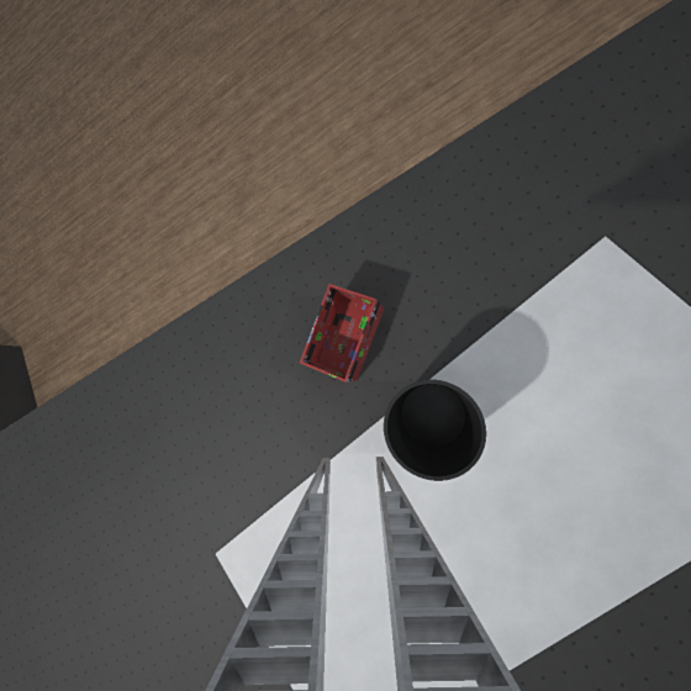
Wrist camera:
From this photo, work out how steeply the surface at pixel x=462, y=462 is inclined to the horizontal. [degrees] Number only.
88

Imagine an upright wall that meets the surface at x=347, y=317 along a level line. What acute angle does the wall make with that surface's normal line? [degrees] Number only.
0

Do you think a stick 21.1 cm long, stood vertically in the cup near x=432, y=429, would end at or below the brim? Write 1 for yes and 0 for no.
0

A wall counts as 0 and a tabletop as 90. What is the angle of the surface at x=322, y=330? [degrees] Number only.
1

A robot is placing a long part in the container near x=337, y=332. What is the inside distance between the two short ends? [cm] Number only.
9.5

